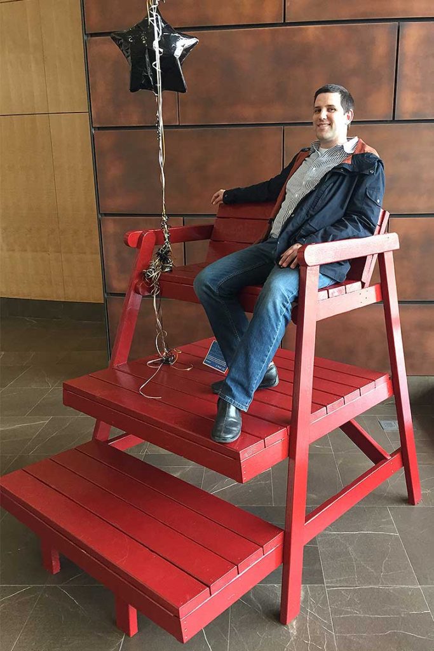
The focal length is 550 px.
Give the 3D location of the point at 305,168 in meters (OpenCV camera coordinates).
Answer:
(0.36, -0.65, 2.25)

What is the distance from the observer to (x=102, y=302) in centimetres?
505

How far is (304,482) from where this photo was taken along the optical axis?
1691 mm

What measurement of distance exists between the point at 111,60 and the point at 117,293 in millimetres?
1335

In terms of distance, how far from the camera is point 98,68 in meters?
3.08

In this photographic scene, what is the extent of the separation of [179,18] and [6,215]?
2.78 metres

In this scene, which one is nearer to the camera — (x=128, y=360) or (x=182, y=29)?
(x=182, y=29)

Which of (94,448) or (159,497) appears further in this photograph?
(94,448)

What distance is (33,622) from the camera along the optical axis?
169 cm

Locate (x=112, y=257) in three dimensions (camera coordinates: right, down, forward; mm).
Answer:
(-650, -423, 3389)

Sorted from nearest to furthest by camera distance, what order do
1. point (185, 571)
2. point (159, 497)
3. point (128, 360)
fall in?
point (185, 571)
point (159, 497)
point (128, 360)

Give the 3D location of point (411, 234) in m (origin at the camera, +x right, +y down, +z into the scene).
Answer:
(1.09, -0.51, 3.05)

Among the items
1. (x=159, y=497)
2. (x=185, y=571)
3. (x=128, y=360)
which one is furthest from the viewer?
(x=128, y=360)

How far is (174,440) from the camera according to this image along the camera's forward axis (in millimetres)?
1736

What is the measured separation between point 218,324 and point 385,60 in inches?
69.9

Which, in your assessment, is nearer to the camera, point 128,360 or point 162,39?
point 162,39

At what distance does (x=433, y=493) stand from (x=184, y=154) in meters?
2.19

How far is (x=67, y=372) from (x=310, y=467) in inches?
75.7

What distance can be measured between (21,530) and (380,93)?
2707mm

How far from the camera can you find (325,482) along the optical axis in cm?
242

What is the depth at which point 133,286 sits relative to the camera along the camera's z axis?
2.27m

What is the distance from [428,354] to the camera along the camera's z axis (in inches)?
127

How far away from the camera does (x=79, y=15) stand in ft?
14.0
